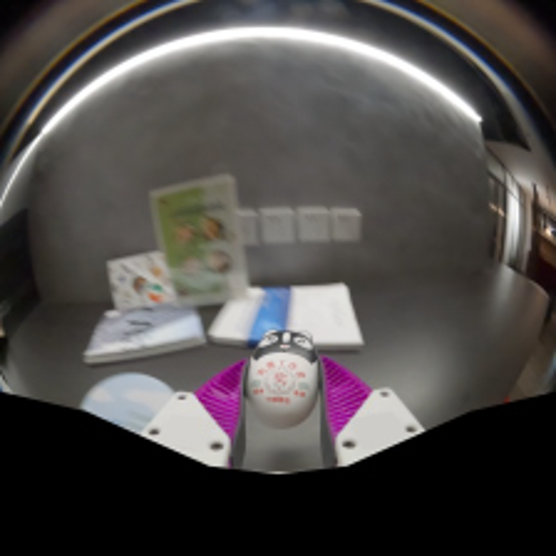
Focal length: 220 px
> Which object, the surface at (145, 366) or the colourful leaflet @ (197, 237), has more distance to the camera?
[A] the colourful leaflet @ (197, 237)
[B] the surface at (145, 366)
[A] the colourful leaflet @ (197, 237)
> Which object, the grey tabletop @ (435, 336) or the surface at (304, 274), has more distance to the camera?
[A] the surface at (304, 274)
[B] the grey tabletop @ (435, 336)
[A] the surface at (304, 274)
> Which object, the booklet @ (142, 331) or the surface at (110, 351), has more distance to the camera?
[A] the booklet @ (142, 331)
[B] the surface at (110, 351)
[A] the booklet @ (142, 331)
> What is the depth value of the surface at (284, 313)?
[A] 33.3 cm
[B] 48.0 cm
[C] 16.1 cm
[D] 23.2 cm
[B] 48.0 cm
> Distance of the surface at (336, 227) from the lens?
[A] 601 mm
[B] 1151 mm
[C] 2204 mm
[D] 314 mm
[A] 601 mm
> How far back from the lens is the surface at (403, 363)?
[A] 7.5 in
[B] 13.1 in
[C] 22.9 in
[B] 13.1 in
